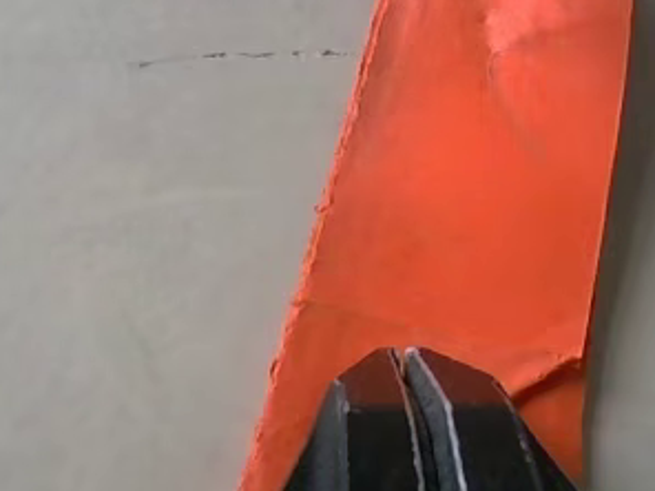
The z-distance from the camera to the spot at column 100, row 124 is 130 millimetres.
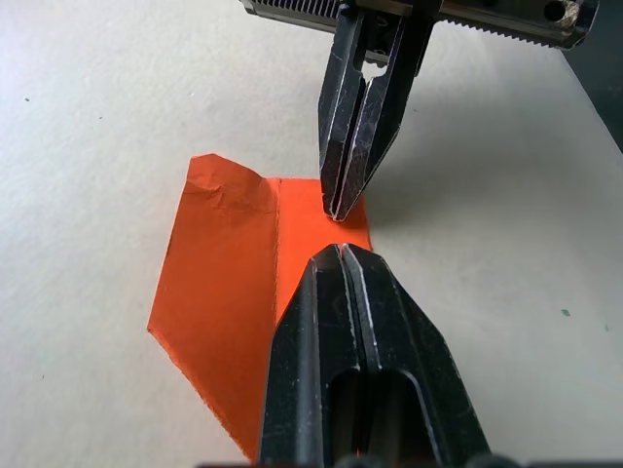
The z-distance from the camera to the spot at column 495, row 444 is 115 millimetres.
